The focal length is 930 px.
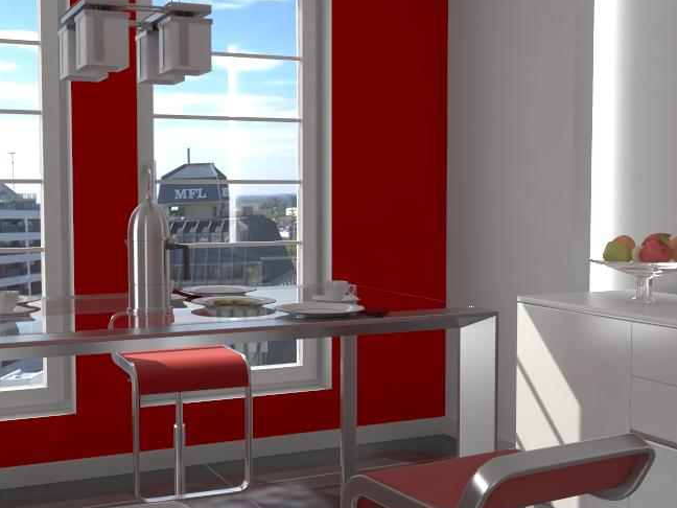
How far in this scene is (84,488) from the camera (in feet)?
13.1

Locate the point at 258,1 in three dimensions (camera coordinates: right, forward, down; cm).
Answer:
(-40, 456, -125)

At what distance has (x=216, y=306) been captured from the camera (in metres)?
2.27

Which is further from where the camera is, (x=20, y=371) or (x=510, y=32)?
(x=510, y=32)

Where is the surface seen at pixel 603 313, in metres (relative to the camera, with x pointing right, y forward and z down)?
(0.93, 3.34, 0.21)

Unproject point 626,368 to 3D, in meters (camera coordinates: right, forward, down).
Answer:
(0.98, 3.25, 0.39)

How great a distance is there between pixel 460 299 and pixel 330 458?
1.08 meters

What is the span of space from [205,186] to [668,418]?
2.36 meters

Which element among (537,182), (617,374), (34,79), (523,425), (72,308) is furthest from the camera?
(537,182)

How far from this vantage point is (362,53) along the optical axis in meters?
4.70

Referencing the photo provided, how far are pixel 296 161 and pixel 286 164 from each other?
0.18 ft

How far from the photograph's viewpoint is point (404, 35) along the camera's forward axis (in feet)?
15.8

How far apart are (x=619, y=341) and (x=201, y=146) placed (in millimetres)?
2173

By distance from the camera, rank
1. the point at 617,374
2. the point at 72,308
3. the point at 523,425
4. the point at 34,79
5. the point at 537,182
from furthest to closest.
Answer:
the point at 537,182 > the point at 34,79 > the point at 523,425 > the point at 617,374 > the point at 72,308

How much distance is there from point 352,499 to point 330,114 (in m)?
3.05

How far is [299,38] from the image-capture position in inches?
184

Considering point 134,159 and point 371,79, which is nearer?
point 134,159

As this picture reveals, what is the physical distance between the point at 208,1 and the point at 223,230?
3.64ft

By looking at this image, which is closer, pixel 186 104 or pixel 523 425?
pixel 523 425

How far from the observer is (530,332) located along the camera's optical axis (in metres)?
3.69

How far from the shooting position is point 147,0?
14.0 ft

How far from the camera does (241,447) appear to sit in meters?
4.49

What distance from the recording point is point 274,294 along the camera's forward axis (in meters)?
2.64
